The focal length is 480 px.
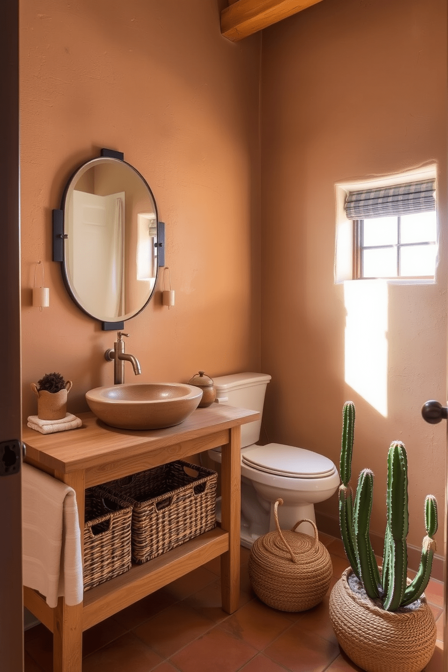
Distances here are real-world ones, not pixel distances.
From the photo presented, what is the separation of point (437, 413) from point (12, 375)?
891mm

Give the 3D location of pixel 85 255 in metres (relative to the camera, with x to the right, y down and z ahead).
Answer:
(-0.58, -0.34, 2.00)

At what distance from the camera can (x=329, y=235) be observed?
260 cm

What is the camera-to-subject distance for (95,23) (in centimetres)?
201

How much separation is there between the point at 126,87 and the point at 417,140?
136cm

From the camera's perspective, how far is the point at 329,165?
2.56 meters

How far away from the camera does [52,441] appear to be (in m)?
1.58

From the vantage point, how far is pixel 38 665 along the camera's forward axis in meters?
1.65

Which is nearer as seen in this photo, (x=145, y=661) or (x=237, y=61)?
(x=145, y=661)

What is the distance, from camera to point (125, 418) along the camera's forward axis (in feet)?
5.43

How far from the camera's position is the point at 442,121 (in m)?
2.14

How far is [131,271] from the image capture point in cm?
218

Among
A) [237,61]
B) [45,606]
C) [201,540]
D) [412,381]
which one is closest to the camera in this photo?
[45,606]

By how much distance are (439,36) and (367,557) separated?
222 cm

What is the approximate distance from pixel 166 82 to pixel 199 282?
38.8 inches

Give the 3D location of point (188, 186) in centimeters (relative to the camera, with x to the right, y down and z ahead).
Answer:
(-18, -77, 245)

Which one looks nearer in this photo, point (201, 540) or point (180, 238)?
point (201, 540)

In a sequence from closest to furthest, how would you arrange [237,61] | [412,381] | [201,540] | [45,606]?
1. [45,606]
2. [201,540]
3. [412,381]
4. [237,61]

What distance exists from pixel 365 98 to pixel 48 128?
1553 millimetres

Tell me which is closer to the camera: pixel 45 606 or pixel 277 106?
pixel 45 606

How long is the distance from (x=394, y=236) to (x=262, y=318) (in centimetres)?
91

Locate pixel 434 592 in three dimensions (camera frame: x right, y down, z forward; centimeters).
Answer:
(95, 116, 215)

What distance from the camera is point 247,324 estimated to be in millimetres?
2867
